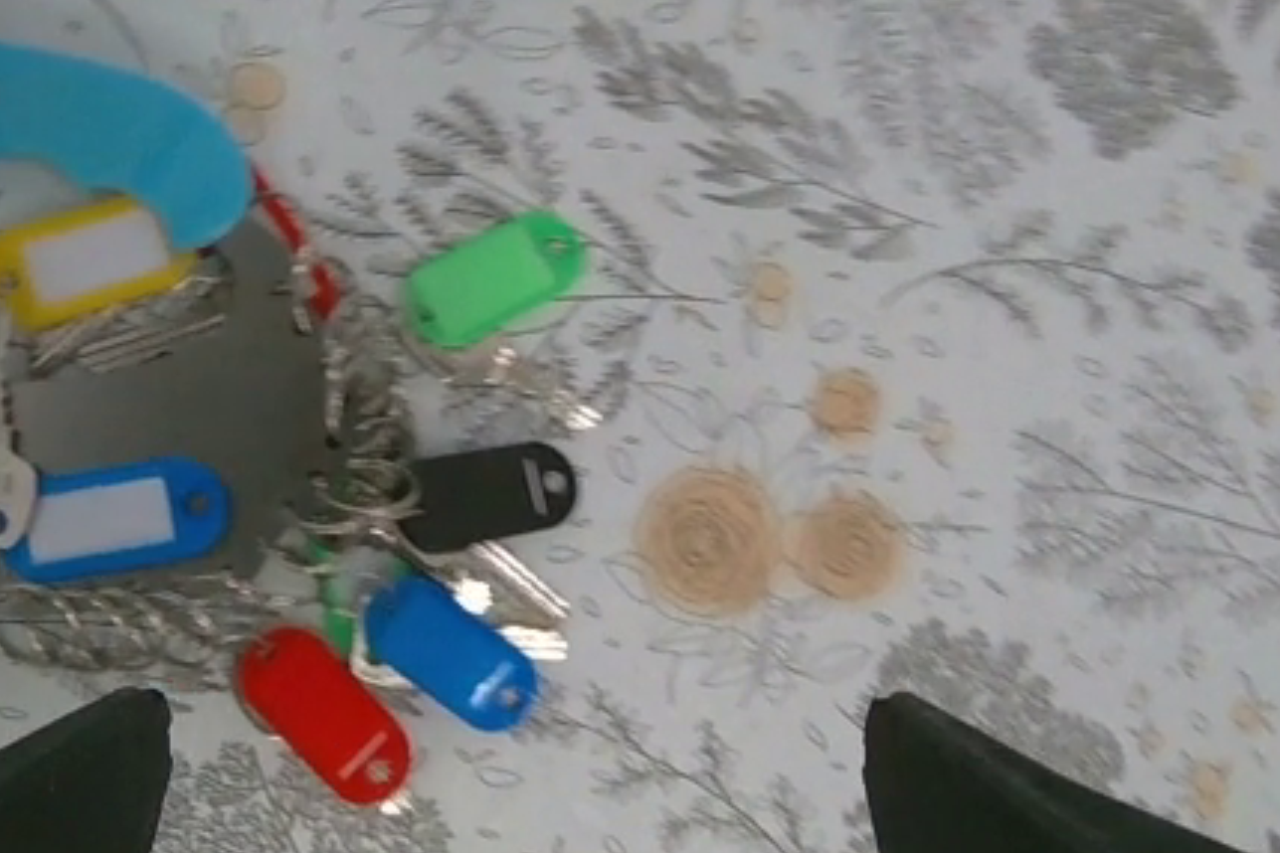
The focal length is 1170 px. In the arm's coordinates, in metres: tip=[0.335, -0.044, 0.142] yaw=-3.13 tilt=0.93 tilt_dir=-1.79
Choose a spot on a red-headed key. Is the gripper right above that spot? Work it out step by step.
Red-headed key: at (296, 684)
Spot straight below the gripper: (359, 665)
Gap right in the picture ≈ -0.015 m
Gap up in the picture ≈ -0.004 m
Picture right, in the arm's axes = (cos(yaw), sin(yaw)) = (cos(-3.13), sin(-3.13)) = (-1.000, -0.012)
Picture up, in the arm's axes = (-sin(yaw), cos(yaw)) = (0.012, -1.000)
Move = gap right * picture right + gap up * picture up = -0.015 * (-1.000, -0.012) + (-0.004) * (0.012, -1.000) = (0.015, 0.004) m
Target = tip + move = (0.335, -0.044) + (0.015, 0.004) = (0.350, -0.040) m
Distance to move = sqrt(0.015^2 + 0.004^2) = 0.016 m
Lined up (within 0.02 m)? 0.016 < 0.02, so yes
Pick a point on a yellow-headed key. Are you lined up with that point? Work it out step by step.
Yellow-headed key: at (96, 257)
Spot straight below the gripper: (359, 665)
Gap right in the picture ≈ -0.059 m
Gap up in the picture ≈ 0.092 m
Picture right, in the arm's axes = (cos(yaw), sin(yaw)) = (cos(-3.13), sin(-3.13)) = (-1.000, -0.012)
Picture up, in the arm's axes = (-sin(yaw), cos(yaw)) = (0.012, -1.000)
Move = gap right * picture right + gap up * picture up = -0.059 * (-1.000, -0.012) + 0.092 * (0.012, -1.000) = (0.060, -0.091) m
Target = tip + move = (0.335, -0.044) + (0.060, -0.091) = (0.395, -0.135) m
Distance to move = sqrt(0.060^2 + (-0.091)^2) = 0.109 m
Lined up (within 0.02 m)? 0.109 >= 0.02, so no
